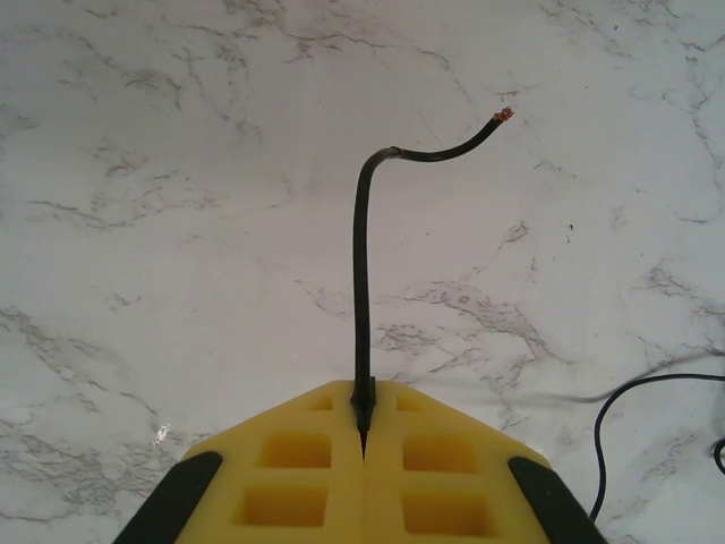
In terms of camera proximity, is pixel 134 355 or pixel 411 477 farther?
pixel 134 355

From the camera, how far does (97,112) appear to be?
0.653 feet

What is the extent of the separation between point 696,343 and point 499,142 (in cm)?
16.3

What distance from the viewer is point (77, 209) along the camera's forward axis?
0.661 feet

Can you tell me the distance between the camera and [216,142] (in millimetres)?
207

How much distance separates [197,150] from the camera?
206mm

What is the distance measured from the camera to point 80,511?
8.38 inches

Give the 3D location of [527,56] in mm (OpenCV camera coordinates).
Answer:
(85, -109, 222)

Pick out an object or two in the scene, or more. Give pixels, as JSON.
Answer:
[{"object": "black cable", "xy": [363, 283]}]

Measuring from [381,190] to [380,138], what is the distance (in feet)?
0.083

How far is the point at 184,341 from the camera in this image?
21.2 cm

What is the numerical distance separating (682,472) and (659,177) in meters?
0.170

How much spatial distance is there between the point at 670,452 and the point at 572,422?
0.066 metres

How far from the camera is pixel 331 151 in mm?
214

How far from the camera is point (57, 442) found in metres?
0.209

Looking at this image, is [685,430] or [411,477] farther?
[685,430]

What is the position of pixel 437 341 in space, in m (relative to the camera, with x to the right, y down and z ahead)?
(0.040, 0.037, 0.229)
